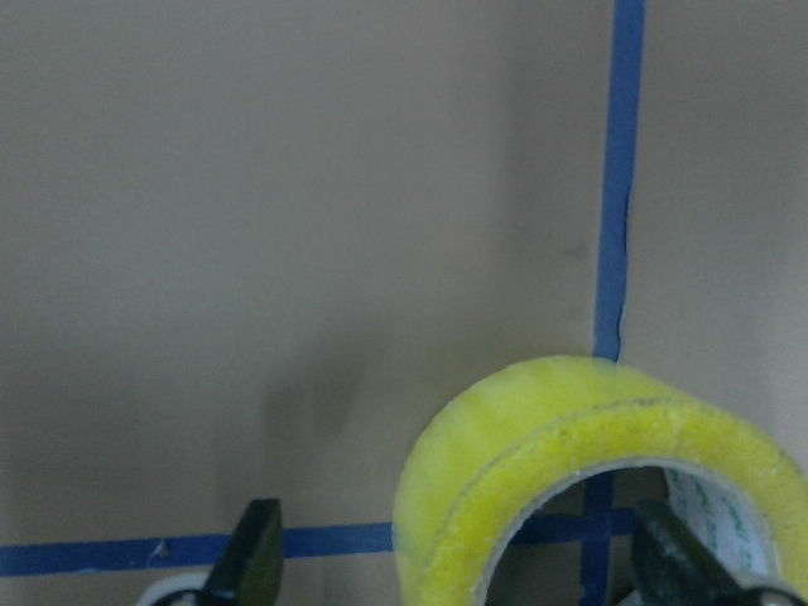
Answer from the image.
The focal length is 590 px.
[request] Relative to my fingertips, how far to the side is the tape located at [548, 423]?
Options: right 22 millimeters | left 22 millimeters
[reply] right 22 millimeters
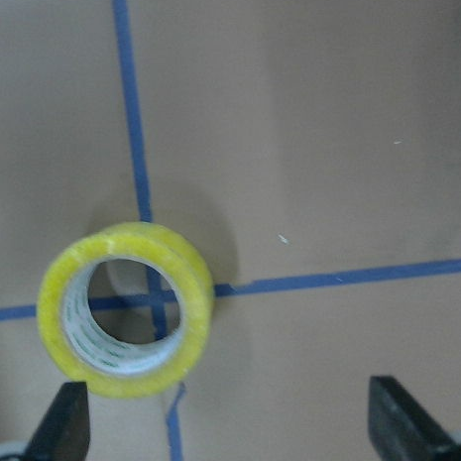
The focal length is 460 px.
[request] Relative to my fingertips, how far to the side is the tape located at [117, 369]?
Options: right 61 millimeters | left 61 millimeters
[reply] left 61 millimeters
